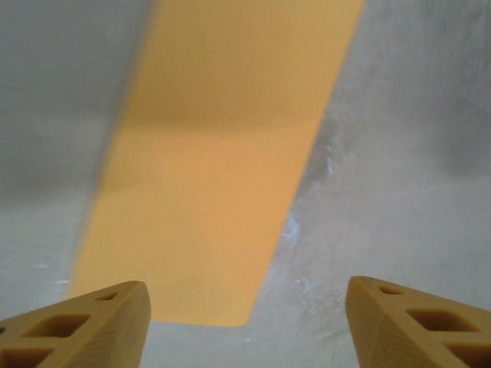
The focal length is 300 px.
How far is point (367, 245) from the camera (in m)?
0.21
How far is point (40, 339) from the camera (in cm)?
6.0
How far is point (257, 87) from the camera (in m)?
0.15
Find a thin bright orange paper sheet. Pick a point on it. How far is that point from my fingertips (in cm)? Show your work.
Where the fingertips would meet: at (244, 291), depth ≈ 9.4 cm
Thin bright orange paper sheet: at (234, 80), depth ≈ 14.3 cm
Ahead = object depth - fingertip depth = 14.3 - 9.4 = 4.9 cm
Right of the fingertips ≈ -0.5 cm
Down from the fingertips ≈ -8.3 cm
Distance = sqrt(ahead^2 + right^2 + down^2) = sqrt(4.9^2 + (-0.5)^2 + (-8.3)^2) = 9.7 cm
